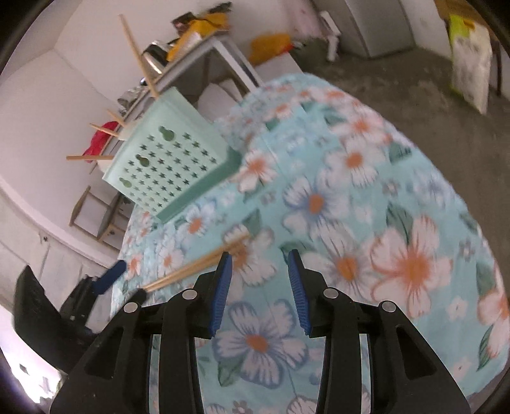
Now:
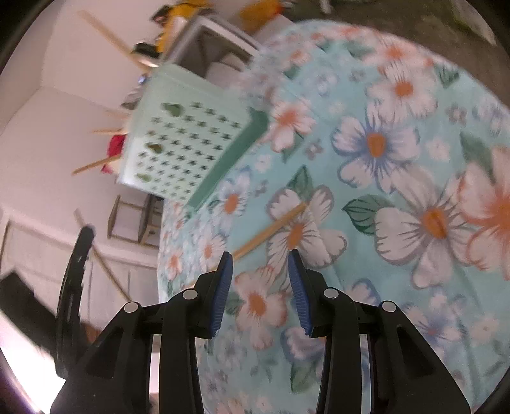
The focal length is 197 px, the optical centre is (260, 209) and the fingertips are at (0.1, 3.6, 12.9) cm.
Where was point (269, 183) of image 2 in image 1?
[228, 217]
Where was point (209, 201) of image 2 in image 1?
[177, 219]
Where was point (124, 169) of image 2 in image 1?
[111, 170]
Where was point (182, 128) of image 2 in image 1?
[169, 151]
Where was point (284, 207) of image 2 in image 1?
[236, 237]
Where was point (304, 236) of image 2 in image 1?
[246, 262]
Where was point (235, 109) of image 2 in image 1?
[217, 147]
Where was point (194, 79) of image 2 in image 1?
[191, 112]
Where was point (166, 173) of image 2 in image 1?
[145, 184]
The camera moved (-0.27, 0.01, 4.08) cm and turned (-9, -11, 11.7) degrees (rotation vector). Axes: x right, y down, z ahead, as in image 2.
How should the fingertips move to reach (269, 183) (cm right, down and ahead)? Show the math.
Match in image 1: (228, 217)
Lens distortion: small
With the camera's turn undone = (228, 217) rotated by (9, 11, -11.7) degrees = (265, 189)
Disparity in y = 189 - 183 = 6 px, too small to triangulate
Depth by eye: about 16.5 cm
Right of the camera = (x - centre x) * depth / focal length = (269 - 260) * 16.5 / 197 = 0.8 cm
Down from the camera = (y - centre y) * depth / focal length = (183 - 209) * 16.5 / 197 = -2.2 cm
From the fingertips = (right, down, depth) - fingertips = (0.8, -2.2, 16.5) - (0.1, 3.6, 12.9) = (0.7, -5.8, 3.6) cm
Between the fingers? no
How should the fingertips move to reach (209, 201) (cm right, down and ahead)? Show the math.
Match in image 1: (177, 219)
Lens distortion: too large to triangulate
Depth by eye: about 24.0 cm
Right of the camera: about -6.4 cm
Down from the camera: about -1.0 cm
From the fingertips = (right, down, depth) - fingertips = (-6.4, -1.0, 24.0) - (0.1, 3.6, 12.9) = (-6.5, -4.6, 11.1) cm
Between the fingers? no
